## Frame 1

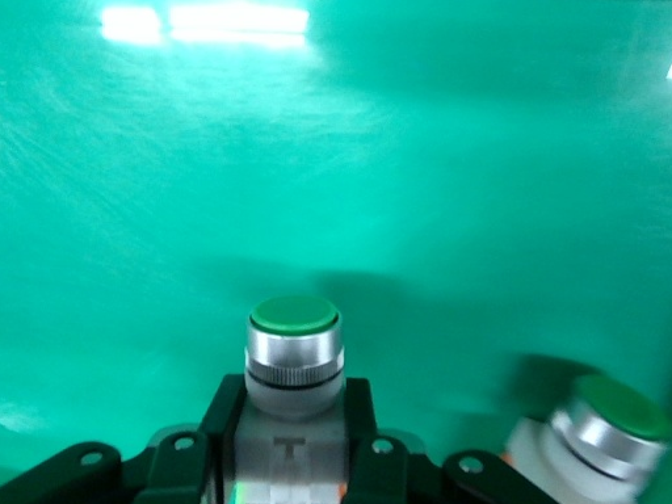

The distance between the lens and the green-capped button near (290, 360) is 13.2 centimetres.
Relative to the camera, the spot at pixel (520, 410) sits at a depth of 18.1 centimetres.
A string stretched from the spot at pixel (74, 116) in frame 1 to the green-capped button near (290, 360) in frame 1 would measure 10.8 centimetres.
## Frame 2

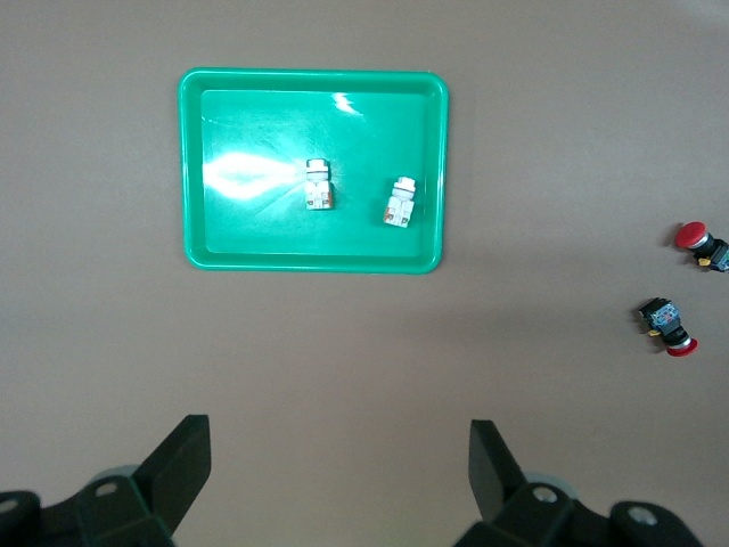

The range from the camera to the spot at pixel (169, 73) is 56.2 centimetres.
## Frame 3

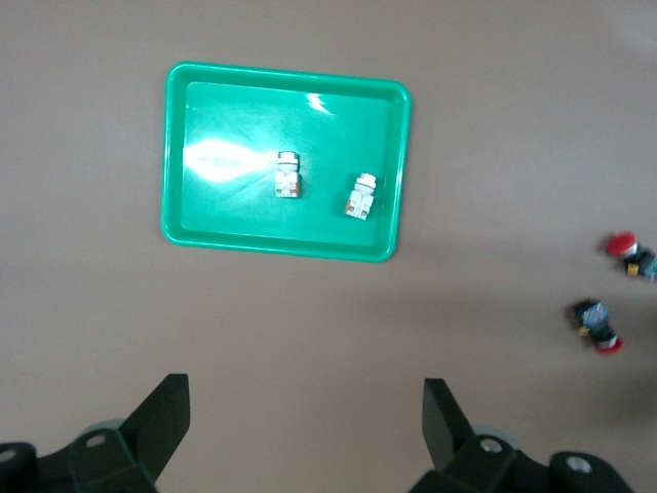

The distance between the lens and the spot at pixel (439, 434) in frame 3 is 12.6 centimetres.
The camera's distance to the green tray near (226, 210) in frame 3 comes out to 58.8 centimetres.
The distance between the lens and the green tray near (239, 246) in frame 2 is 60.1 centimetres.
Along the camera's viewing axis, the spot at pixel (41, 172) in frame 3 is 57.6 centimetres out.
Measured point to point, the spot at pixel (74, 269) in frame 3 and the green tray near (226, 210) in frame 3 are 25.0 centimetres apart.
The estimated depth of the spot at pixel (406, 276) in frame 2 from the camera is 60.9 centimetres.
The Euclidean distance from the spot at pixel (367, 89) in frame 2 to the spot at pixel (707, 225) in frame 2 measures 50.0 centimetres.
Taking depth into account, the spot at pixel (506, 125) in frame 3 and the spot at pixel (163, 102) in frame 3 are 49.4 centimetres apart.
